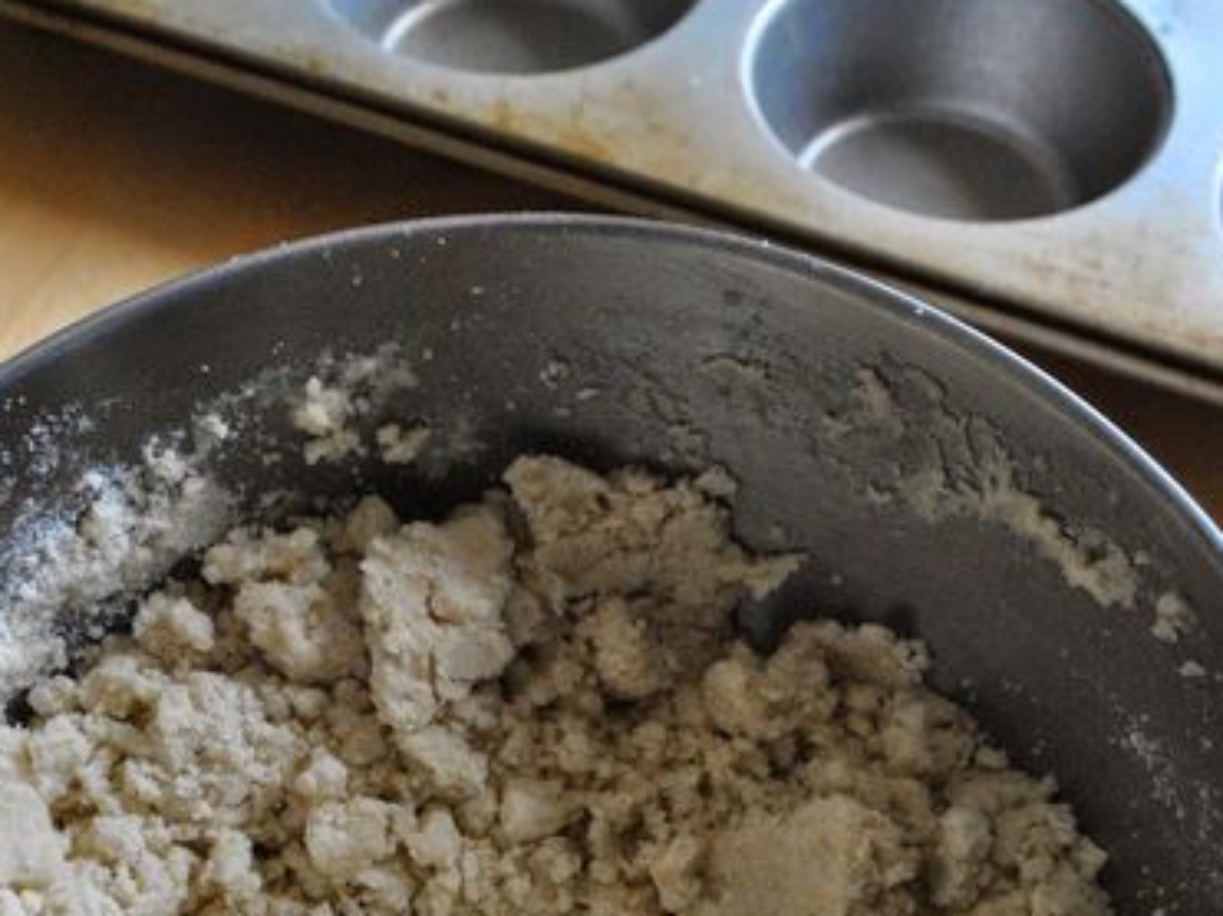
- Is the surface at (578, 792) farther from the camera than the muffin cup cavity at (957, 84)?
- no
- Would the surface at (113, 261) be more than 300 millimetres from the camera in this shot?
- yes
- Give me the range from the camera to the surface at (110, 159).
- 516 millimetres
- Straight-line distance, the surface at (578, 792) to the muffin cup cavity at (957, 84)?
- 171 millimetres
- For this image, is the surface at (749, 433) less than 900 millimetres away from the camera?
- yes
